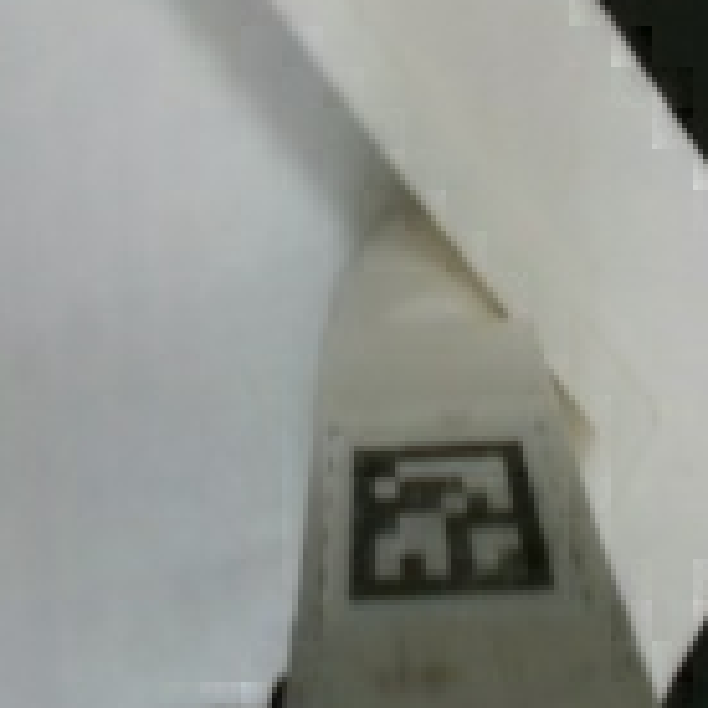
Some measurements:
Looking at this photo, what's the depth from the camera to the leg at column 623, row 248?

119 mm

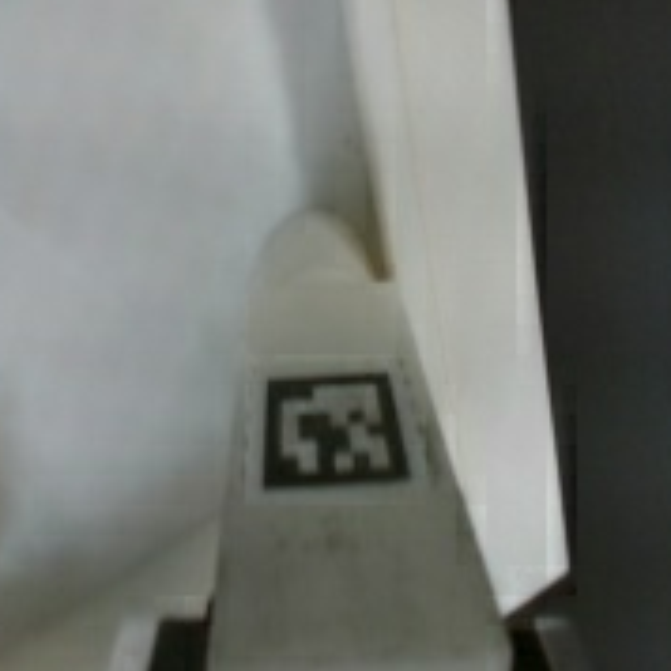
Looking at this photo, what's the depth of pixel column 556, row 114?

149 mm

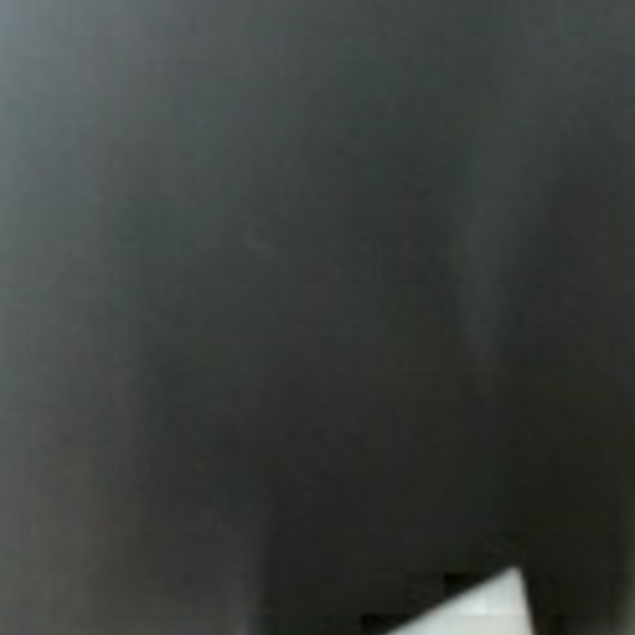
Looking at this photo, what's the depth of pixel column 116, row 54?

78 mm

